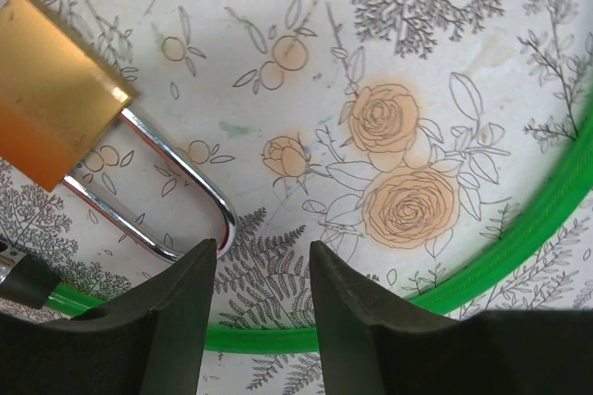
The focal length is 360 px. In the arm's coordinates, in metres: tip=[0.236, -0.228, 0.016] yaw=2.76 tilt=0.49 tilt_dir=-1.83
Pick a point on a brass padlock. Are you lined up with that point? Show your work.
Brass padlock: pixel (37, 96)
Going straight down, the gripper lands at: (265, 234)
Error right in the image ~ -0.076 m
Error up in the image ~ 0.062 m
Image right, in the arm's axes = (cos(yaw), sin(yaw)) = (cos(2.76), sin(2.76)) = (-0.928, 0.372)
Image up, in the arm's axes = (-sin(yaw), cos(yaw)) = (-0.372, -0.928)
Move = error right * image right + error up * image up = -0.076 * (-0.928, 0.372) + 0.062 * (-0.372, -0.928) = (0.047, -0.086) m
Goal = tip + move = (0.236, -0.228) + (0.047, -0.086) = (0.283, -0.314) m
Length of the move = sqrt(0.047**2 + (-0.086)**2) = 0.098 m
Lined up (within 0.02 m)? 0.098 >= 0.02, so no
